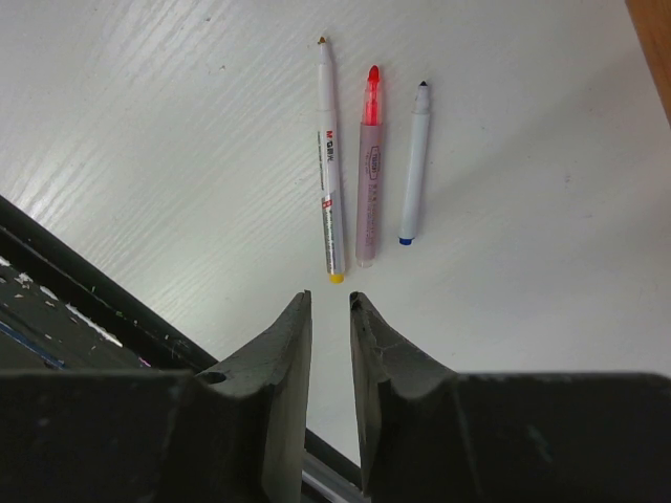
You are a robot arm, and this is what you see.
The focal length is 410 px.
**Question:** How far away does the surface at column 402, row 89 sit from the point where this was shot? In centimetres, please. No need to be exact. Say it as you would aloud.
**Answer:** nineteen centimetres

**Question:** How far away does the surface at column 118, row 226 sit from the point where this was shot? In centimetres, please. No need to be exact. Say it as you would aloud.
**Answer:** twenty-five centimetres

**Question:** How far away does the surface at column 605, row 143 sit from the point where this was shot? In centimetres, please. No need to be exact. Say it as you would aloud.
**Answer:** nineteen centimetres

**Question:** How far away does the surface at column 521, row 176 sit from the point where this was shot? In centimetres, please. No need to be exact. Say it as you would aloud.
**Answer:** twenty-one centimetres

